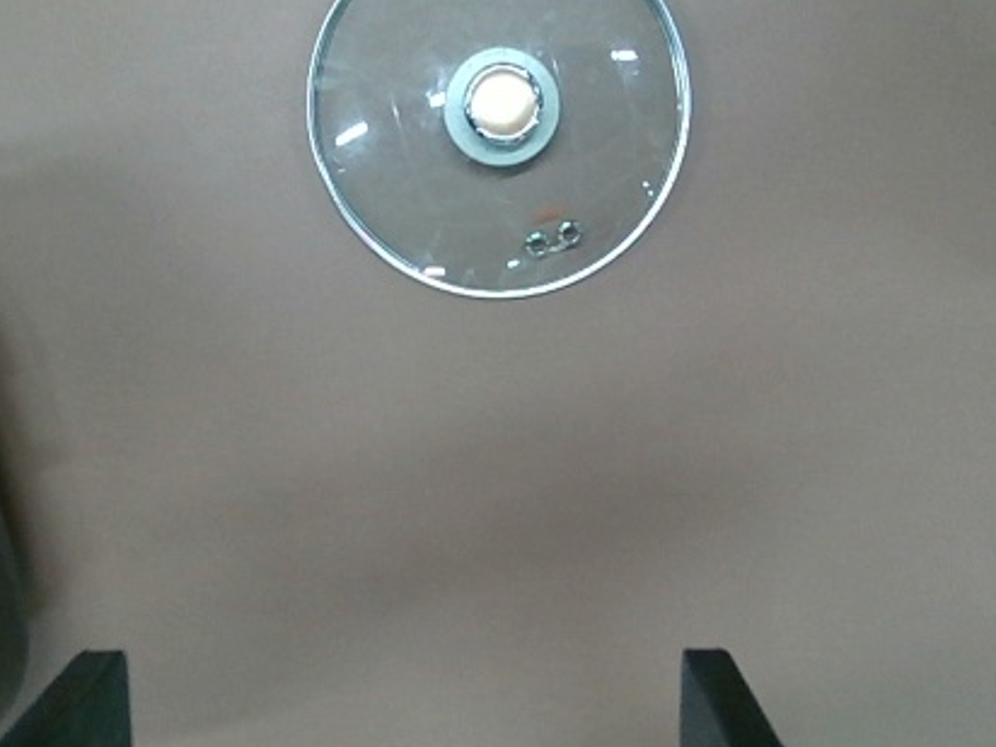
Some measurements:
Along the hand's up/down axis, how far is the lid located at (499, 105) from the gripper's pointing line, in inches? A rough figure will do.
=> 6 up
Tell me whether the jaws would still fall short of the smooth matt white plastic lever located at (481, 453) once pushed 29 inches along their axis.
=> Not found
